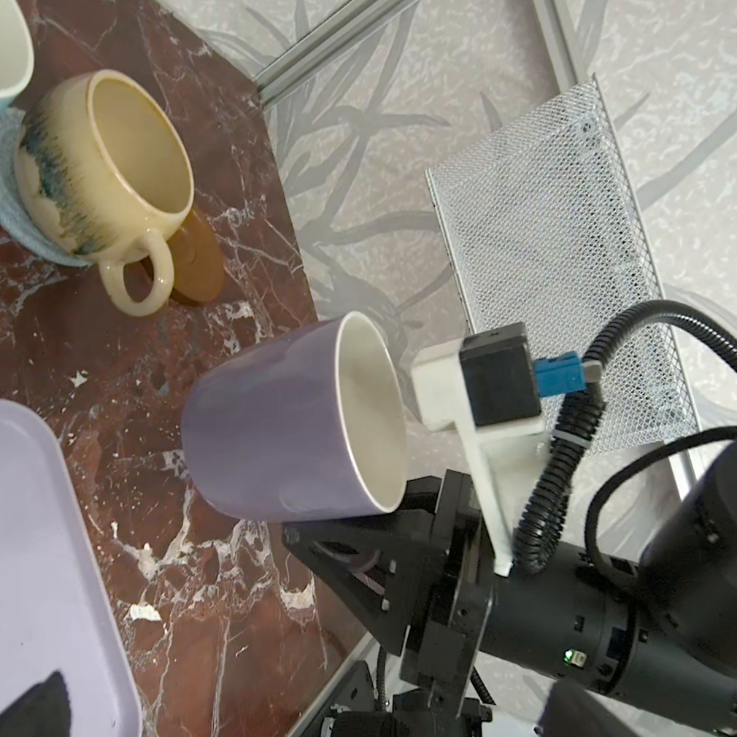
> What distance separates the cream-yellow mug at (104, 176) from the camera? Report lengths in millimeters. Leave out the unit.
284
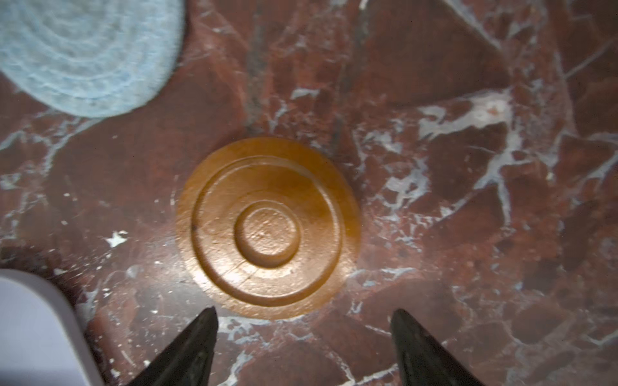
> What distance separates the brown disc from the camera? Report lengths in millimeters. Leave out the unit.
133
